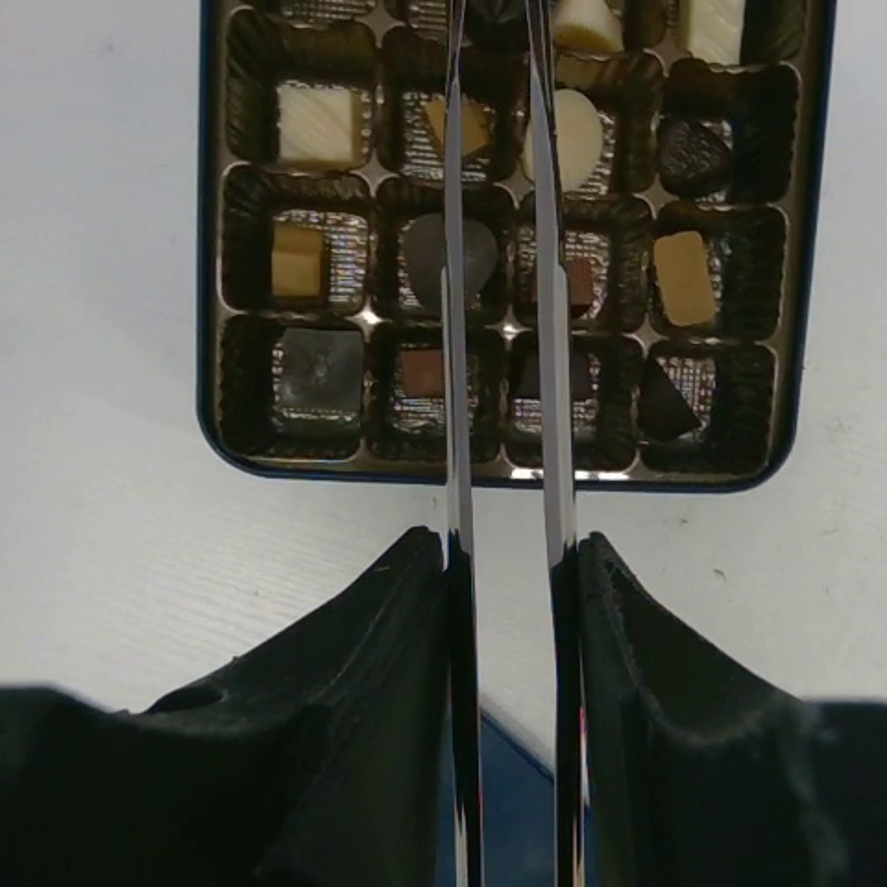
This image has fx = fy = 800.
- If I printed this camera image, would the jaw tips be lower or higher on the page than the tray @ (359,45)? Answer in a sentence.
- The jaw tips are lower in the camera image.
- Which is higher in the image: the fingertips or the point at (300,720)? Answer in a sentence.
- The fingertips are higher in the image.
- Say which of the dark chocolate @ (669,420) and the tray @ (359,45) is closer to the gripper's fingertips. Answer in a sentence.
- Considering the dark chocolate @ (669,420) and the tray @ (359,45), the one nearest the gripper tips turns out to be the dark chocolate.
